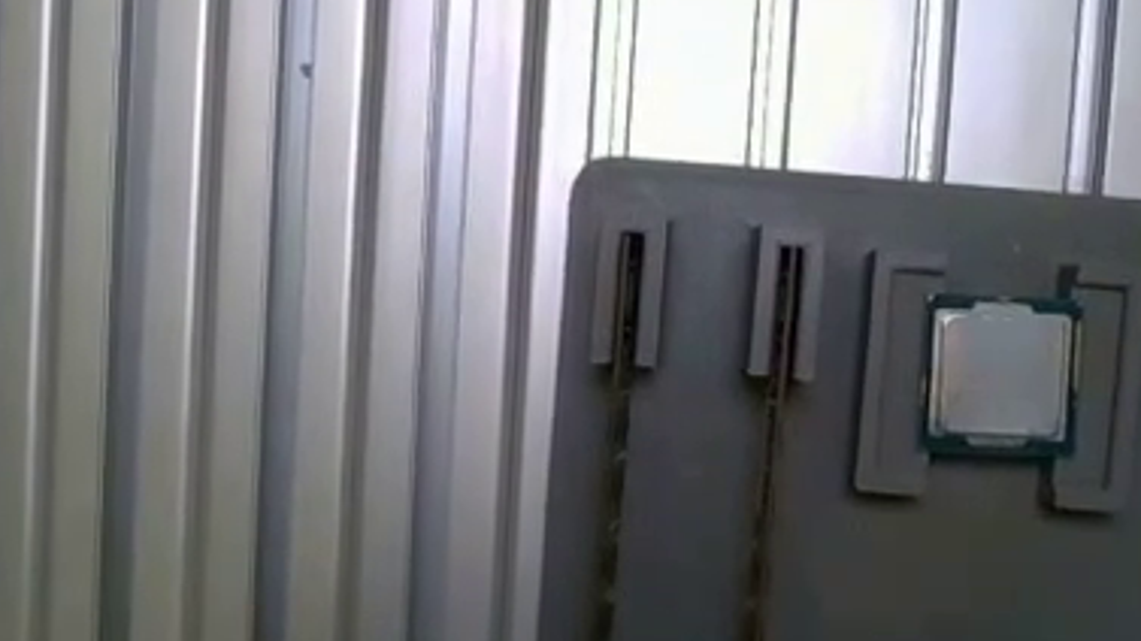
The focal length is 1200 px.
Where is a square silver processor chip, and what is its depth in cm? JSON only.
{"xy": [1003, 352], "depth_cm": 27.6}
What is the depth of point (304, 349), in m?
0.299
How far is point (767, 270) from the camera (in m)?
0.269
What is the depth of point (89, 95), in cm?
29.7
